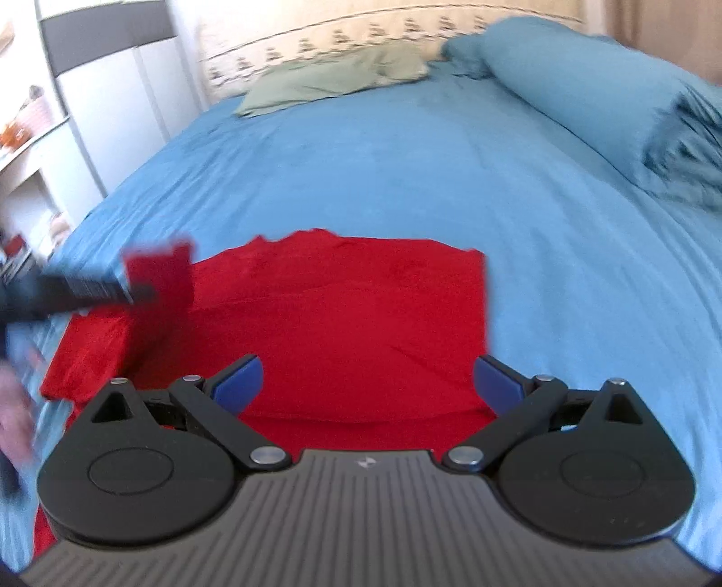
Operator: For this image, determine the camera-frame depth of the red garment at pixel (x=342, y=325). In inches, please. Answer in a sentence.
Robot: The red garment at pixel (x=342, y=325) is at a depth of 11.1 in.
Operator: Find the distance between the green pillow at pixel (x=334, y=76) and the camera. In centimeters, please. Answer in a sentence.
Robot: The green pillow at pixel (x=334, y=76) is at a depth of 91.0 cm.
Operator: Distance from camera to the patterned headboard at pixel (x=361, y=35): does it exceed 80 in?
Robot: no
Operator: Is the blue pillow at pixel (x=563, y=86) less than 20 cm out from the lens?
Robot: no
